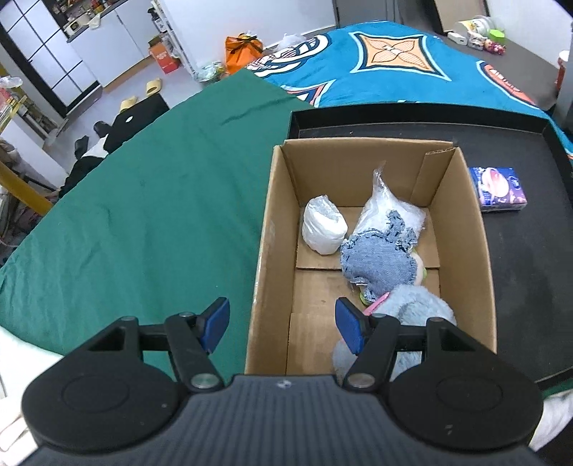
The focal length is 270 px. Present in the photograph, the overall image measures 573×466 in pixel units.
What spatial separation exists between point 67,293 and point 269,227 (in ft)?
1.283

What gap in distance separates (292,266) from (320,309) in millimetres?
42

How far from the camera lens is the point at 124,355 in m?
0.062

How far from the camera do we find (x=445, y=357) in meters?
0.061

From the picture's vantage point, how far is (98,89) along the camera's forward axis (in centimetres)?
180.5

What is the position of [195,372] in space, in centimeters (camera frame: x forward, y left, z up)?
(6.2, 2.3, -3.5)

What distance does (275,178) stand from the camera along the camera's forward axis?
0.575 ft

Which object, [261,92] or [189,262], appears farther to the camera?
[261,92]

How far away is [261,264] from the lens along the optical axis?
0.494ft

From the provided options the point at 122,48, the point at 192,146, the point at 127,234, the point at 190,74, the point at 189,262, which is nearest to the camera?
the point at 189,262

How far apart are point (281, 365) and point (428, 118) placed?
1.022 feet

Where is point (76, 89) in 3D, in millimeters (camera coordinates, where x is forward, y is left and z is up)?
(1737, 2062, 1497)

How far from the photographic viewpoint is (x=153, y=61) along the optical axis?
1.645 metres

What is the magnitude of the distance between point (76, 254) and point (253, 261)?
331 millimetres

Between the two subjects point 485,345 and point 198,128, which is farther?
point 198,128

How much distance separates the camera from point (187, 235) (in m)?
0.302

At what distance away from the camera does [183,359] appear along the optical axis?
68 mm

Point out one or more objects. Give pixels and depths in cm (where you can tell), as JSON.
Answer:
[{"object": "light blue plush", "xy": [415, 308], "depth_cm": 14.1}, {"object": "denim stuffed toy", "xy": [380, 260], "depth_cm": 17.1}, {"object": "black tray", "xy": [530, 251]}, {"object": "cardboard box", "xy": [276, 229], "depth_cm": 17.4}, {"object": "green cloth", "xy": [143, 201], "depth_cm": 35.1}, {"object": "clear plastic bag", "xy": [389, 208]}]
